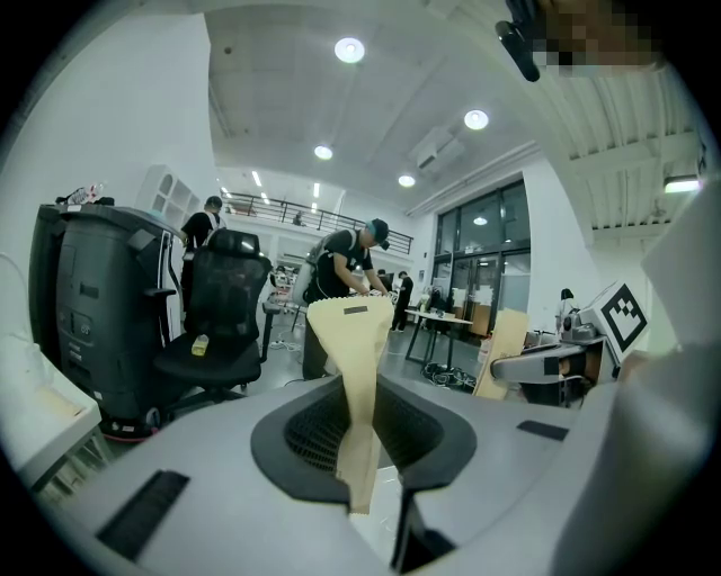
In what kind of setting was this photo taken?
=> A large indoor workshop or laboratory
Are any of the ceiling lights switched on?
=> Yes, several are on
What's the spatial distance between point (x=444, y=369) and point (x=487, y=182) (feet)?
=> 16.9 ft
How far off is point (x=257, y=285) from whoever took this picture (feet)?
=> 3.4 ft
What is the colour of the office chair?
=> Black
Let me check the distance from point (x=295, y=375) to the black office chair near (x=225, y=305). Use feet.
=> 3.2 ft
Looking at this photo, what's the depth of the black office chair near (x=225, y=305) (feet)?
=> 3.0 ft
